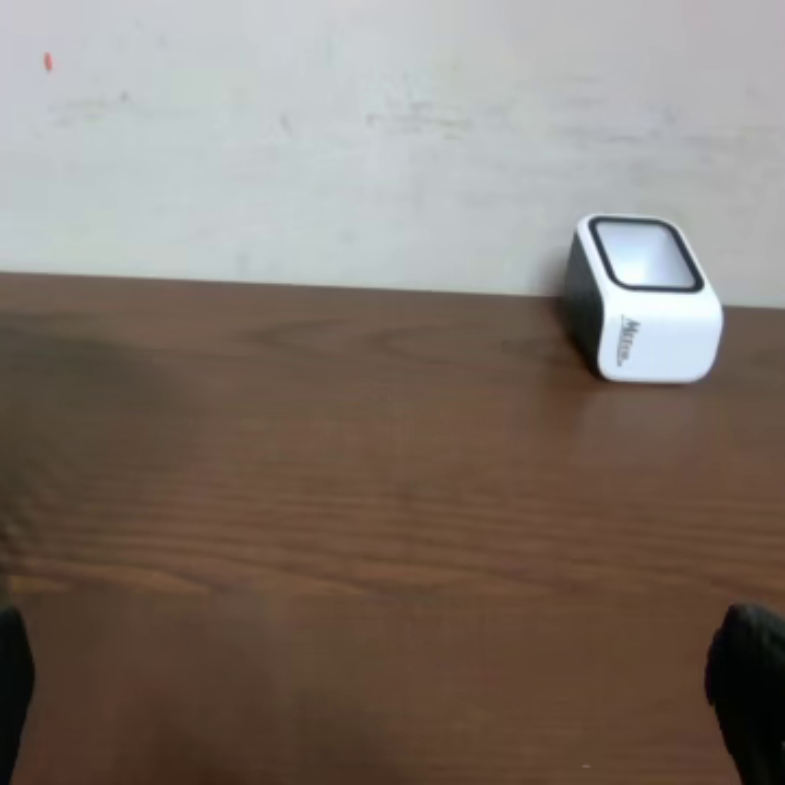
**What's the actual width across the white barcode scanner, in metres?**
Roughly 0.114 m.

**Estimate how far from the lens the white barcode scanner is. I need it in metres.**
It's about 0.478 m away.

